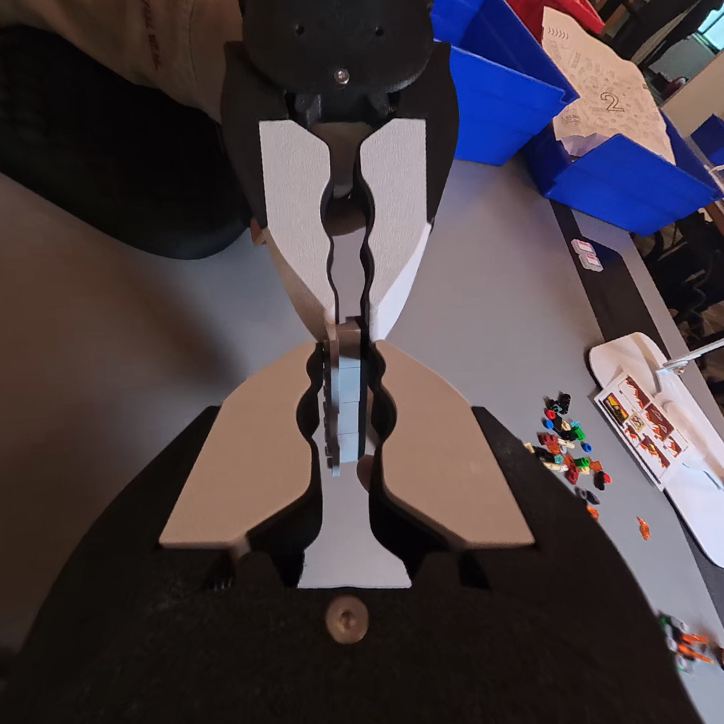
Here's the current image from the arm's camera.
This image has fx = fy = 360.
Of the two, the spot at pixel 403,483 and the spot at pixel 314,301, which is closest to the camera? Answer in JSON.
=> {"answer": "spot at pixel 403,483"}
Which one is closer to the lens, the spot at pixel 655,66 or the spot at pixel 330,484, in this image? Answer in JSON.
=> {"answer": "spot at pixel 330,484"}
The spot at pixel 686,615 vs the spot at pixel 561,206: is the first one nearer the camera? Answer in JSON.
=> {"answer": true}
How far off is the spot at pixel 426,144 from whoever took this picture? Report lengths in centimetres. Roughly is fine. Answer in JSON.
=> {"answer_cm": 14}
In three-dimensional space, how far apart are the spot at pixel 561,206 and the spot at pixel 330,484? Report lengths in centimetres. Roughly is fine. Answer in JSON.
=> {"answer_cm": 54}
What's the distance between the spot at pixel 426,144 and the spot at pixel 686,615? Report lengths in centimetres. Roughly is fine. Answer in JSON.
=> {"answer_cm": 39}
